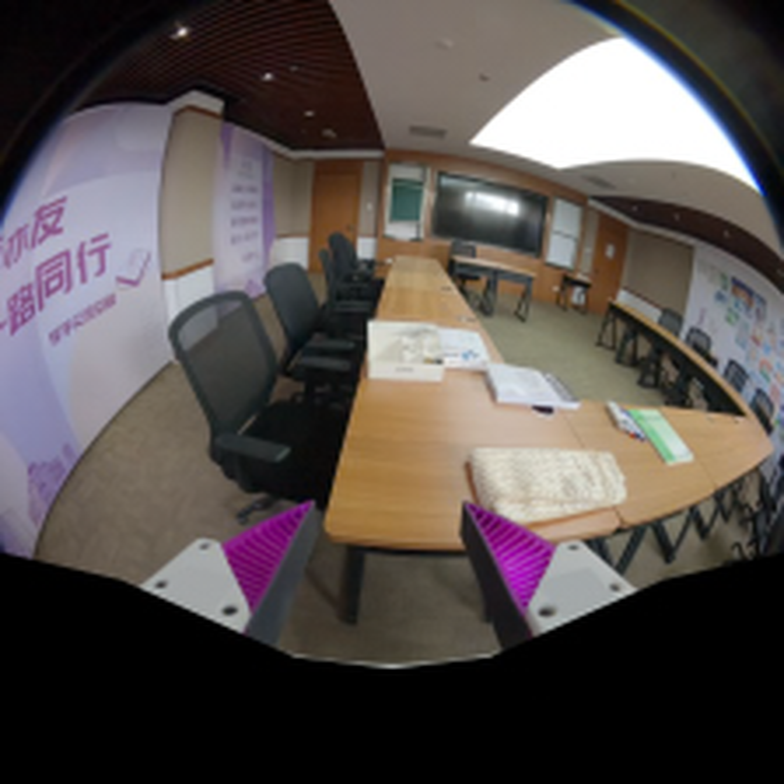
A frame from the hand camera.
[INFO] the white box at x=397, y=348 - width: 0.21 m
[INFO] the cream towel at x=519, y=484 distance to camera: 0.52 m
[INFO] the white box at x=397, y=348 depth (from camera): 0.92 m
